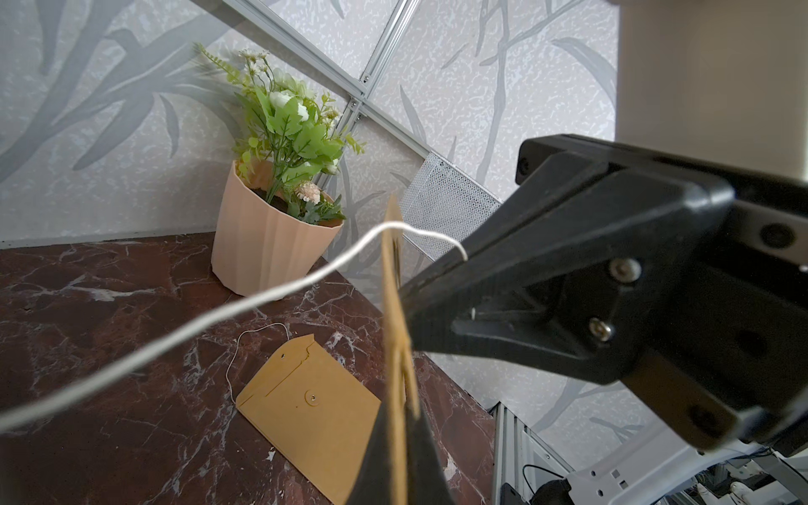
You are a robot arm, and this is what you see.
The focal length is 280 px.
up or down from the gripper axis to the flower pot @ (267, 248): Down
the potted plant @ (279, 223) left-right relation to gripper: Left
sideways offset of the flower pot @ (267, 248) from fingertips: 21.2 centimetres left
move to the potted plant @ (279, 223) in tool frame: 18.6 centimetres left, then 7.0 centimetres down, then 33.7 centimetres forward
